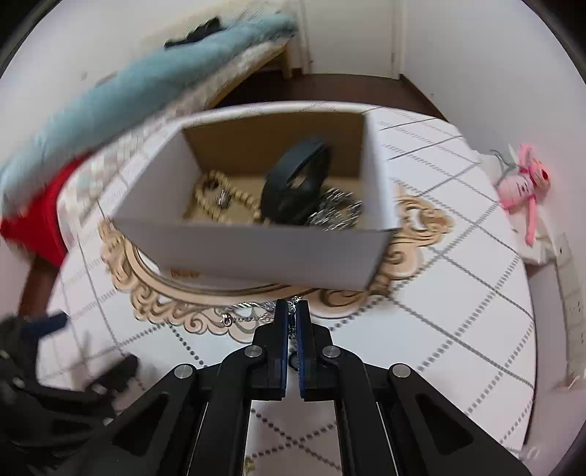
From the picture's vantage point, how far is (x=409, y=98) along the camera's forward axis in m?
1.28

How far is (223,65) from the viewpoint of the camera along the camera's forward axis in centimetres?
61.2

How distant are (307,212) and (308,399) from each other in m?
0.14

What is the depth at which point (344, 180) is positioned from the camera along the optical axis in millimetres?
205

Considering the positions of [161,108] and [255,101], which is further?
[255,101]

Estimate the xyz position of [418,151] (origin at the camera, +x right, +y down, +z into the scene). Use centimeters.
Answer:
(15.7, -12.0, 22.7)

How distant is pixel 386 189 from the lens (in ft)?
0.33

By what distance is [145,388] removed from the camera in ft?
0.40

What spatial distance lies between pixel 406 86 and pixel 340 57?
662mm

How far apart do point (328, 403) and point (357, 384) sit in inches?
3.09

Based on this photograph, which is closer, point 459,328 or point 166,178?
point 459,328

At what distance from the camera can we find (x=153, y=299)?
0.16m

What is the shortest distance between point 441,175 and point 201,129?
25.6 centimetres

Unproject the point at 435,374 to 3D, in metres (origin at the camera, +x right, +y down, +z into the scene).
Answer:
(0.096, 0.084, 0.111)

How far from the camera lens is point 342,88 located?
1.41 metres

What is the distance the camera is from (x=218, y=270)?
157 mm

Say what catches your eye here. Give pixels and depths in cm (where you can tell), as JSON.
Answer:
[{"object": "patterned tablecloth", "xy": [458, 292], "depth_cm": 13.7}, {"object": "silver chain", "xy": [244, 317]}, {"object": "pink plush toy", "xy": [526, 185]}, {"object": "beaded necklace", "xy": [215, 199]}, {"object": "black bracelet", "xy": [296, 183]}, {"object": "open cardboard box", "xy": [256, 248], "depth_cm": 12.0}]

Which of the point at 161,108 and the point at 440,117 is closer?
the point at 161,108
